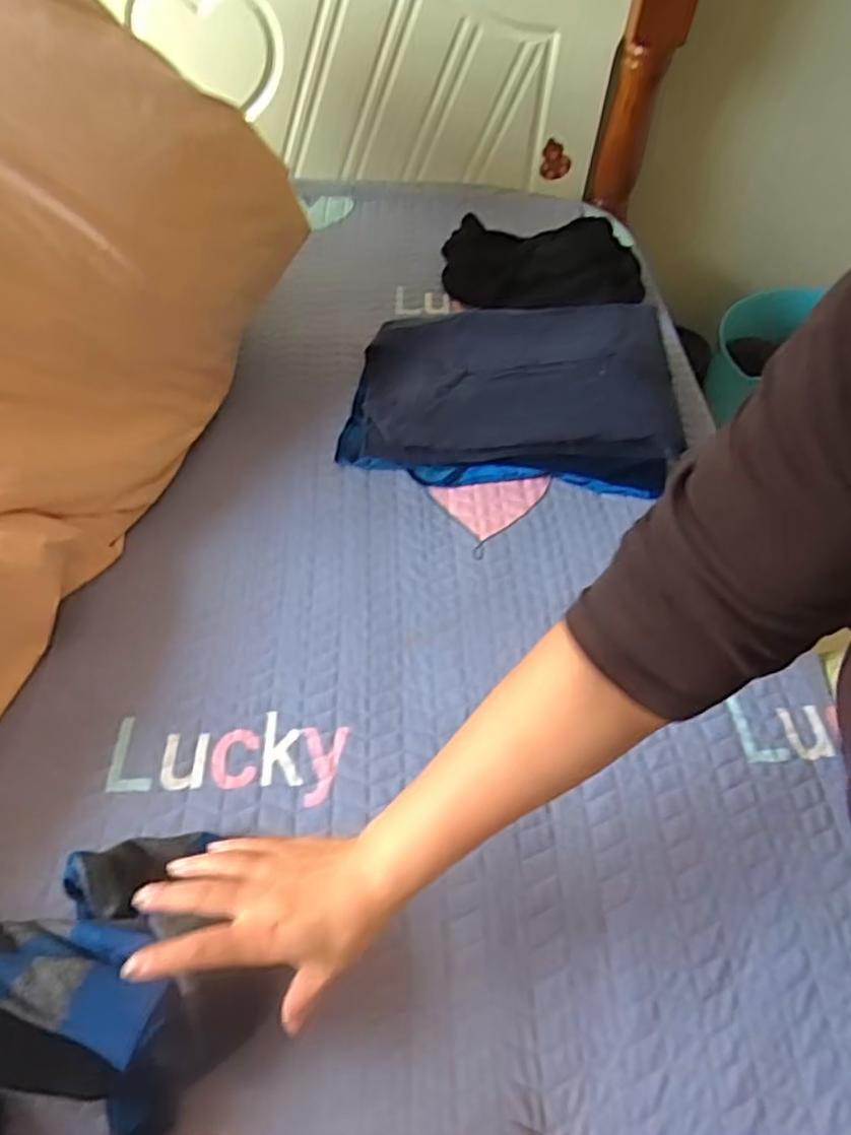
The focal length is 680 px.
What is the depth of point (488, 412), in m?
0.81
